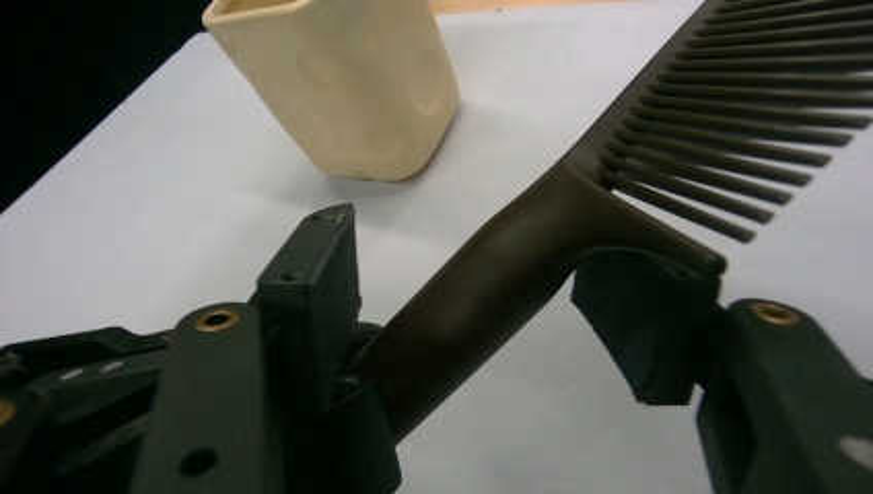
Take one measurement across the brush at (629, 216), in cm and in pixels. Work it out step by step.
True span ~ 2.8 cm
Edges: (566, 154), (692, 278)
Span in the image = sqrt((692 - 566)**2 + (278 - 154)**2) = 177 px
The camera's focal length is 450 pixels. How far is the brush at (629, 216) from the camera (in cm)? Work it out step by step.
Depth = focal length * true span / span in the image = 450 * 2.8 / 177 = 7.1 cm
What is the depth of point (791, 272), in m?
0.161
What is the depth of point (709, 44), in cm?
8.6
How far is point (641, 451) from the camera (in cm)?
14.6
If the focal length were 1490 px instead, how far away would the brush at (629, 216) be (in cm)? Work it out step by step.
Depth = focal length * true span / span in the image = 1490 * 2.8 / 177 = 23.6 cm
